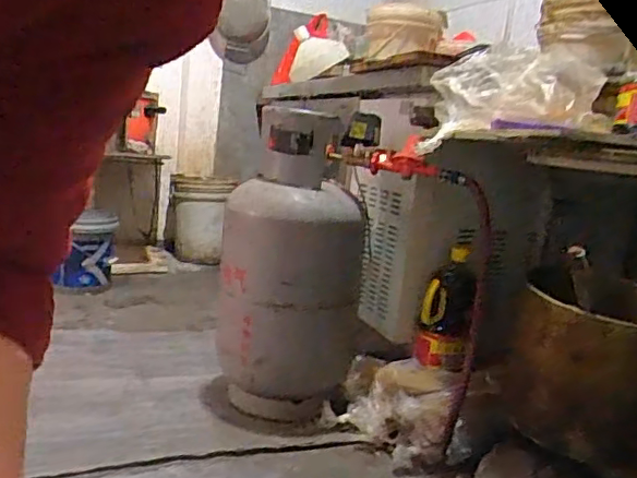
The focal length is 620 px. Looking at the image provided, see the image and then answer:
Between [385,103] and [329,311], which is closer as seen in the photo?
[329,311]

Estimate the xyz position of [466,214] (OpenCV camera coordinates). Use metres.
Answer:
(0.308, -0.051, 1.287)

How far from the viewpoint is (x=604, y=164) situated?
1128 millimetres

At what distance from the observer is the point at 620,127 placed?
117.2 cm

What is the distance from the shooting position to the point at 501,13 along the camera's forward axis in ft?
6.782

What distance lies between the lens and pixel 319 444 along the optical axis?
1217 mm

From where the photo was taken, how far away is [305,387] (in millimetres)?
1263

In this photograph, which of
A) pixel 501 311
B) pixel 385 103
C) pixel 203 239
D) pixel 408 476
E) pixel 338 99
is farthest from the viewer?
pixel 203 239

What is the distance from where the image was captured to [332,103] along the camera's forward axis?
67.13 inches

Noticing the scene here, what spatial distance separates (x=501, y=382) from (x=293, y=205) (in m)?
0.508

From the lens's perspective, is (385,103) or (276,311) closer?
(276,311)

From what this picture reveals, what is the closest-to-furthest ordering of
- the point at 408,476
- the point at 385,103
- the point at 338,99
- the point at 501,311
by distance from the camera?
the point at 408,476 < the point at 501,311 < the point at 385,103 < the point at 338,99

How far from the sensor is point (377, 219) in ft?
4.598

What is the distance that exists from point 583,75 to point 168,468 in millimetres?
1041

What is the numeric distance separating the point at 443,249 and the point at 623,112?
1.440ft

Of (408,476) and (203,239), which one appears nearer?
(408,476)

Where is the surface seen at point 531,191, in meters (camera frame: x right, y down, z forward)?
(0.413, -0.092, 1.196)

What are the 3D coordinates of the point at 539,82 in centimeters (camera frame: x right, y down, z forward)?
(38.3, -27.1, 107.0)

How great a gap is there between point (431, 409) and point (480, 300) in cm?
22.6

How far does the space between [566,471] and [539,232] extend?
1.402ft

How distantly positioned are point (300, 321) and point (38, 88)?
1.026 m

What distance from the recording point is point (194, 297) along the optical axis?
2010 mm

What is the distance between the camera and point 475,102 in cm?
105.5
